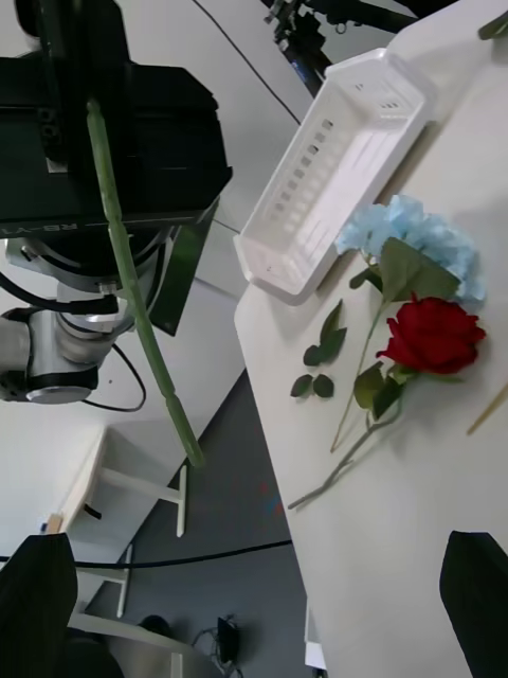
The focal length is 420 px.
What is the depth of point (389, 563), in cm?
35.6
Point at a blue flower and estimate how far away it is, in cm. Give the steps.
Pixel: (369, 231)
Endpoints: (353, 217), (476, 264)
Apparent size = √((476 − 353)² + (264 − 217)²) = 132 px
Actual size ≈ 13.4 cm
Depth = focal length × actual size ÷ apparent size = 420 × 13.4 ÷ 132 = 42.6 cm
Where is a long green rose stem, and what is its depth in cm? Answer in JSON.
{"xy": [97, 132], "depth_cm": 15.1}
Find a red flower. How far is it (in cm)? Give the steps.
Pixel: (433, 335)
Endpoints: (387, 321), (476, 349)
Apparent size = √((476 − 387)² + (349 − 321)²) = 93 px
Actual size ≈ 7.8 cm
Depth = focal length × actual size ÷ apparent size = 420 × 7.8 ÷ 93 = 35.2 cm
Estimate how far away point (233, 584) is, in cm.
200.0
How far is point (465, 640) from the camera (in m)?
0.08
